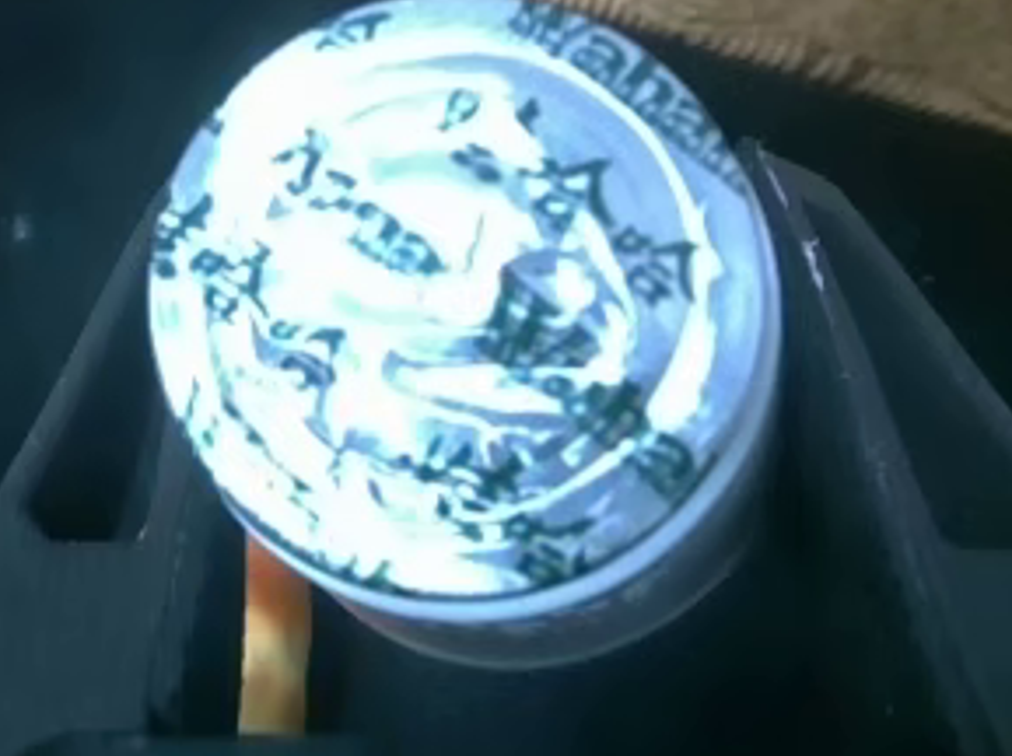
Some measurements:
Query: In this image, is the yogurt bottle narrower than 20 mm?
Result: Nope
